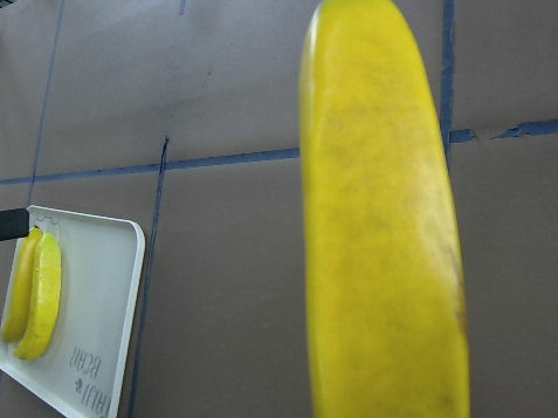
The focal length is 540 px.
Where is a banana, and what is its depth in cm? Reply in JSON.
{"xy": [386, 307], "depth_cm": 11.0}
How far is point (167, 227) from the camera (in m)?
0.65
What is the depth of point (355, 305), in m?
0.11
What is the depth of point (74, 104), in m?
0.88
